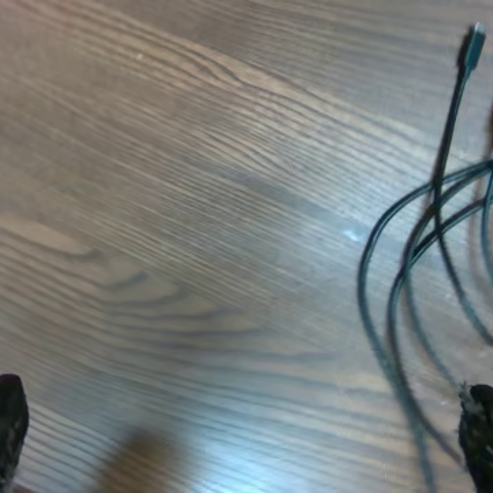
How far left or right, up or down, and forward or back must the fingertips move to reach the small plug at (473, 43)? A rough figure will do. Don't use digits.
right by fifteen centimetres / up by six centimetres / forward by twenty-six centimetres
